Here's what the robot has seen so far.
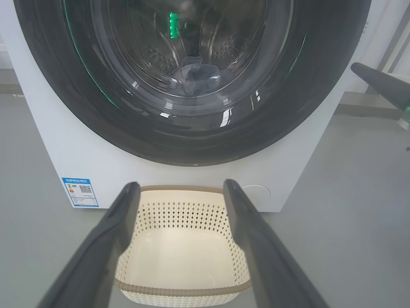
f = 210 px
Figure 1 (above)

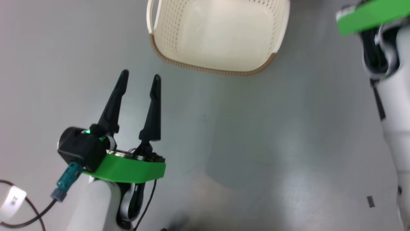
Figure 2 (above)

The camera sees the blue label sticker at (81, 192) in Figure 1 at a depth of 47 cm.
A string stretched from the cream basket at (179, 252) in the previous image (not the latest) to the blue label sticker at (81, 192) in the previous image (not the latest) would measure 27 cm.
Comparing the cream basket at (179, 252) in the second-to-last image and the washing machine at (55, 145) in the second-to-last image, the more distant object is the cream basket.
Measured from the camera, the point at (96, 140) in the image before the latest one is 39 cm away.
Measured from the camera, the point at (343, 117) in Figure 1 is 123 cm away.
